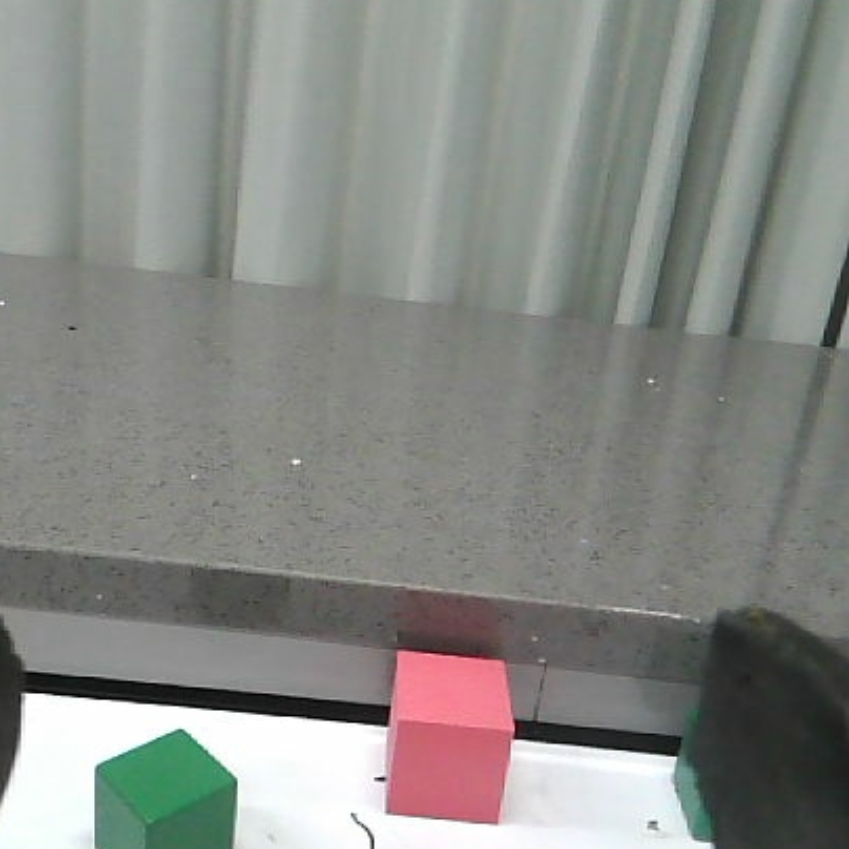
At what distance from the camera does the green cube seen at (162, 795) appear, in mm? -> approx. 463 millimeters
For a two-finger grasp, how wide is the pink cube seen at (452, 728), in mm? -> approx. 60 millimeters
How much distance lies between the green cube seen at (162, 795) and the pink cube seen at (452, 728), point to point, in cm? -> approx. 14.3 centimeters
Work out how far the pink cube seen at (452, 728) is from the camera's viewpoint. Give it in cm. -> approx. 51.4 centimeters
